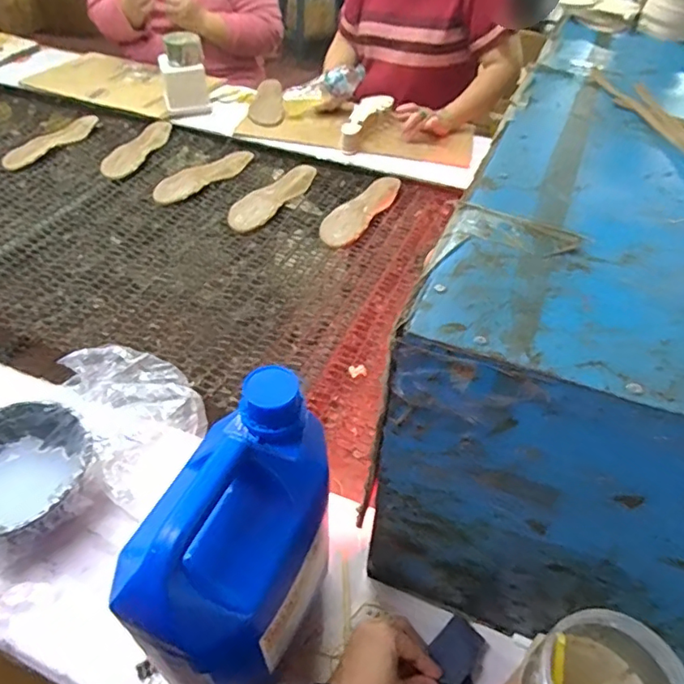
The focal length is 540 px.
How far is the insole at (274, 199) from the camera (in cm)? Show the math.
Endpoints: (230, 227), (314, 167)
True size ≈ 21.9 cm
Apparent size = √((314 − 230)² + (227 − 167)²) = 103 px
Depth = focal length × true size / apparent size = 540 × 21.9 / 103 = 114.8 cm
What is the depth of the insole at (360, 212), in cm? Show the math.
Endpoints: (325, 244), (393, 177)
True size ≈ 19.5 cm
Apparent size = √((393 − 325)² + (244 − 177)²) = 95 px
Depth = focal length × true size / apparent size = 540 × 19.5 / 95 = 110.8 cm
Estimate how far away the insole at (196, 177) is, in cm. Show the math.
Endpoints: (153, 199), (252, 152)
True size ≈ 24.4 cm
Apparent size = √((252 − 153)² + (199 − 152)²) = 110 px
Depth = focal length × true size / apparent size = 540 × 24.4 / 110 = 119.8 cm
